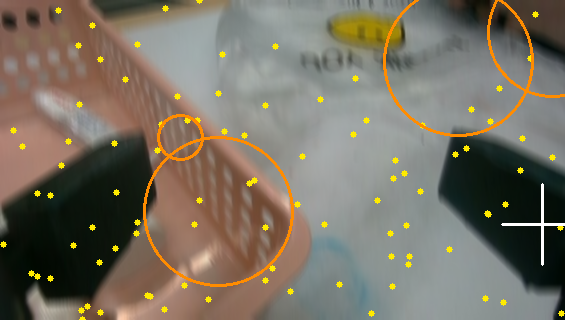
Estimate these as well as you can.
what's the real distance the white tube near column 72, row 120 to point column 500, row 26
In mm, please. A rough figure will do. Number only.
599

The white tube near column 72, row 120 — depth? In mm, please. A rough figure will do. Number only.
226

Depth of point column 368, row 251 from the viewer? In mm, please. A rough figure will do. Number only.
194

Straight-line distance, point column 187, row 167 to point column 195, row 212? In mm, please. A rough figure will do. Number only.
35

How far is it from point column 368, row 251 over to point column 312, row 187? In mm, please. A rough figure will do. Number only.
62

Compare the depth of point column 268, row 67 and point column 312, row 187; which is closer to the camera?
point column 312, row 187

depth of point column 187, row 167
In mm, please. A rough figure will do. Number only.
183

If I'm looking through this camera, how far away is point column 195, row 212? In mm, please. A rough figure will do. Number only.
199

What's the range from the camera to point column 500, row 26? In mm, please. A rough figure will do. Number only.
464

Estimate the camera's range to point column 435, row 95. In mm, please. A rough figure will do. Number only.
326

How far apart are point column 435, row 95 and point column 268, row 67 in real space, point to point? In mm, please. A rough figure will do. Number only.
192

